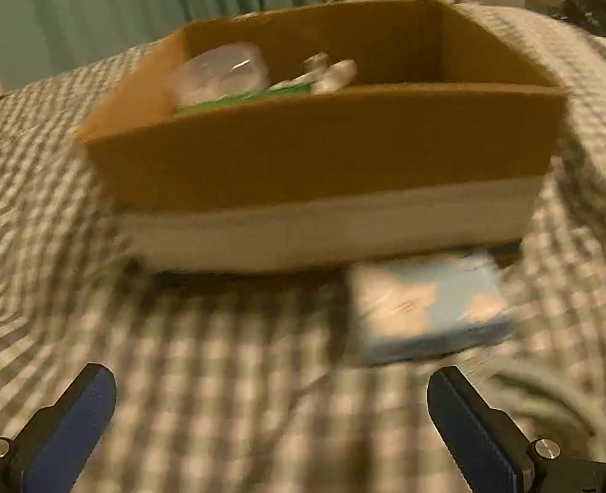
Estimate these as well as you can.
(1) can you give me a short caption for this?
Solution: gripper's view of an open box on a checked cloth.
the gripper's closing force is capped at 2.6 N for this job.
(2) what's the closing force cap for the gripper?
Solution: it's capped at 2.6 N.
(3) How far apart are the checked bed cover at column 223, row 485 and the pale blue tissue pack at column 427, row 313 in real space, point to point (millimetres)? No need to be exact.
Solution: Roughly 112 mm in a straight line.
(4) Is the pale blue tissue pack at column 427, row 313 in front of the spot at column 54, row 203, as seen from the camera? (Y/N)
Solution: Y.
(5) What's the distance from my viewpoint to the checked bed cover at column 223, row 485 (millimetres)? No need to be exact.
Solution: About 131 mm.
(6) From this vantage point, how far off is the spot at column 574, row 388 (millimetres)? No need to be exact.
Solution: Estimated at 126 mm.
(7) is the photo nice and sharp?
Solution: no, most of it is pretty blurry.
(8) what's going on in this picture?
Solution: an open cardboard box with a few things in it sits on checked fabric, with a pale blue packet in front of it and two gripper fingers at the bottom edge.
